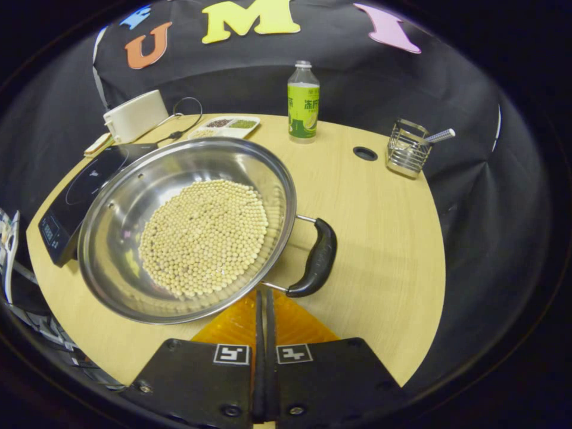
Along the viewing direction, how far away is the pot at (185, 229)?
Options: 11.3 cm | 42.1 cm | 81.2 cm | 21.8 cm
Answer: 21.8 cm
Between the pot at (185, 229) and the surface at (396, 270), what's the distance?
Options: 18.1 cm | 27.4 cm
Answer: 27.4 cm
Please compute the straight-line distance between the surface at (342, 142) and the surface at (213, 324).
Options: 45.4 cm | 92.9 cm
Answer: 45.4 cm
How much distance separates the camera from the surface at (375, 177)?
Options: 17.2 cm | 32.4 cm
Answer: 32.4 cm
